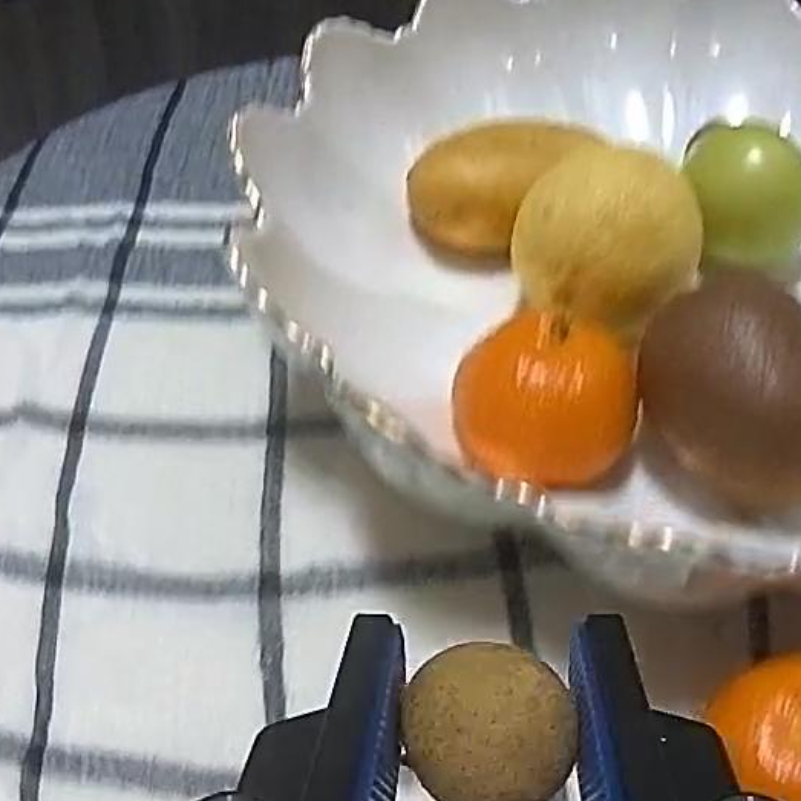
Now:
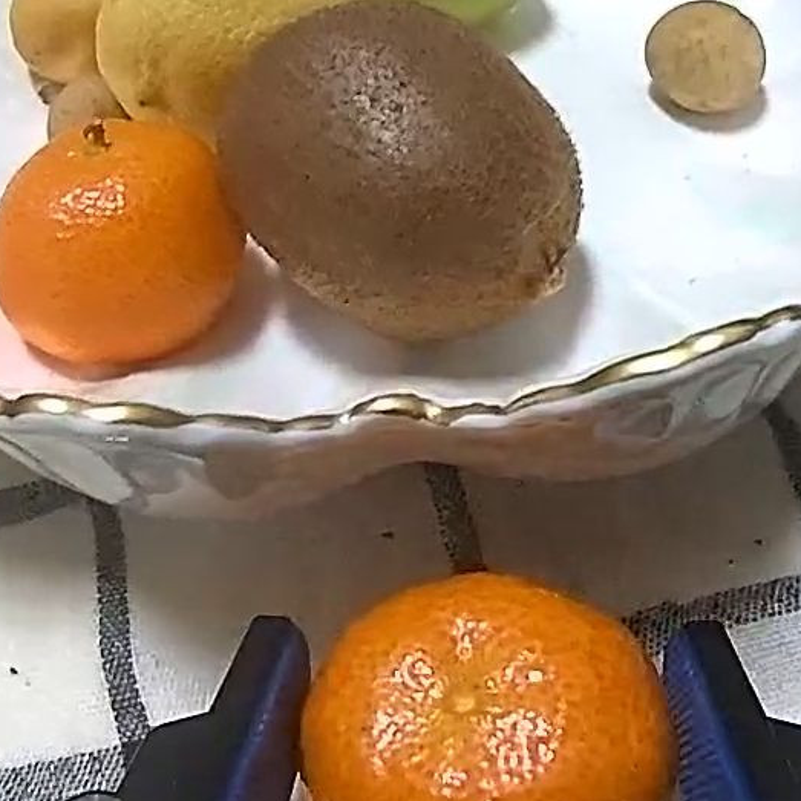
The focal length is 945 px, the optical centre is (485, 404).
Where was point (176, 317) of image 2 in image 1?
[597, 463]
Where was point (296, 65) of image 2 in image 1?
[716, 320]
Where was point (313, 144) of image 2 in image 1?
[726, 377]
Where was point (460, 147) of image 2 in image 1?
out of view
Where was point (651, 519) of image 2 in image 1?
out of view
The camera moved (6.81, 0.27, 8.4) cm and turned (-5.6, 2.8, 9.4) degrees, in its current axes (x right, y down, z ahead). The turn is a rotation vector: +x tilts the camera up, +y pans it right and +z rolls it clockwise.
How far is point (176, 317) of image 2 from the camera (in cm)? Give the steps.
Match in image 1: (597, 463)
Lens distortion: too large to triangulate
Depth: about 15.2 cm
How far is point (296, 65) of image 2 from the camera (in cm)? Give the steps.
Match in image 1: (716, 320)
Lens distortion: too large to triangulate
Depth: about 13.7 cm
